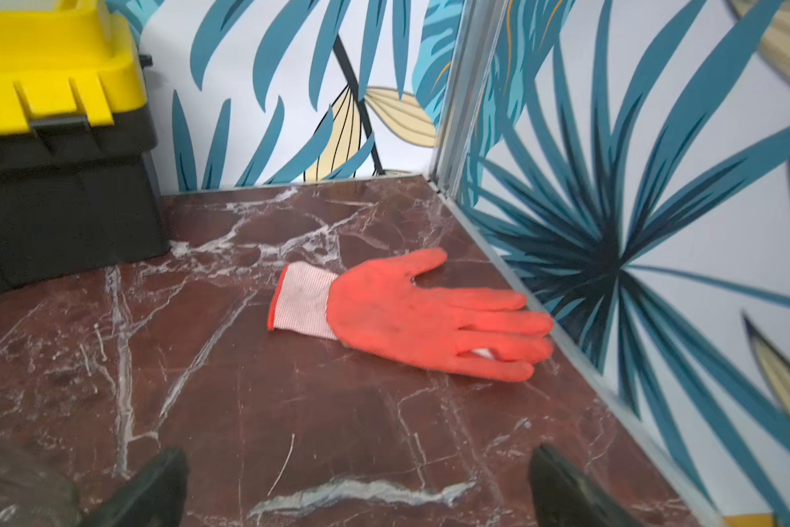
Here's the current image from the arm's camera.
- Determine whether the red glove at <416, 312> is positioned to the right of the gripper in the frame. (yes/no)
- Yes.
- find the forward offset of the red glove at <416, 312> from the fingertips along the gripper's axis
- Close to 7.2 inches.
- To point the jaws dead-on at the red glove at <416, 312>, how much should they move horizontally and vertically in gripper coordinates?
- Move 1.9 inches right and 3.0 inches down.
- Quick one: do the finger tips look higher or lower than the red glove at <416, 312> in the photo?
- In the photo, the finger tips appear lower than the red glove at <416, 312>.
